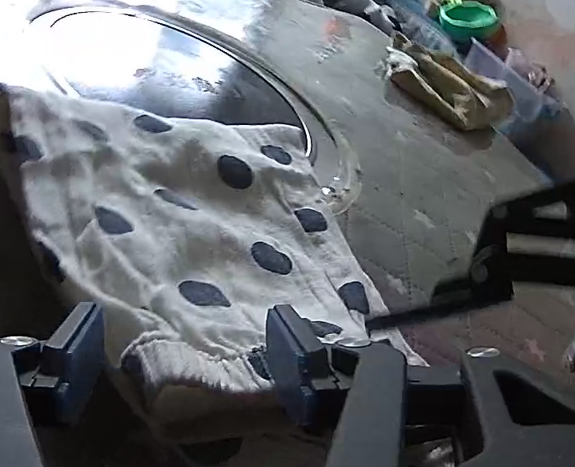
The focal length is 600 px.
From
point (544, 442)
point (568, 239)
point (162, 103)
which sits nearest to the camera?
point (544, 442)

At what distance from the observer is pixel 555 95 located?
2.343 metres

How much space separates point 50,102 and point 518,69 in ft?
7.925

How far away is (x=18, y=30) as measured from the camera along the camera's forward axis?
1.274 ft

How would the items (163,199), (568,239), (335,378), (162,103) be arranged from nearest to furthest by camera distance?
(335,378) < (568,239) < (163,199) < (162,103)

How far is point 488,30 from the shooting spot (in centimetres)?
243.1

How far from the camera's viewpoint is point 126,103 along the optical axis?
390mm

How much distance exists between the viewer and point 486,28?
2429 mm

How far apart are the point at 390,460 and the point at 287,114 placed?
0.469 meters

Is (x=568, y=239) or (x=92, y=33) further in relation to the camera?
(x=92, y=33)

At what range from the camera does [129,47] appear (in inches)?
18.07

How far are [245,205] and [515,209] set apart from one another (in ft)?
0.442

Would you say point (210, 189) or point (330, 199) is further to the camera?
point (330, 199)

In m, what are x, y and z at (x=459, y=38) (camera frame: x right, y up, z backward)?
(0.782, 0.835, -2.478)

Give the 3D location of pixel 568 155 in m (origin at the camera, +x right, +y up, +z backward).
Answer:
(1.203, 0.297, -2.327)

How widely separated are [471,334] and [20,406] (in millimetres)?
360

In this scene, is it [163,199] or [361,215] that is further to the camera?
[361,215]

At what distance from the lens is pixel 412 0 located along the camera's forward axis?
9.153 feet

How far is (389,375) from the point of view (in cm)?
9.8

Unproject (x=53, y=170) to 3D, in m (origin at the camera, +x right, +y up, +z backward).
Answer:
(-0.098, 0.026, -0.238)

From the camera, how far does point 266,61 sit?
0.598 metres

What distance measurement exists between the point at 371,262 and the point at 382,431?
12.51 inches

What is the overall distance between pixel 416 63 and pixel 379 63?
0.177ft
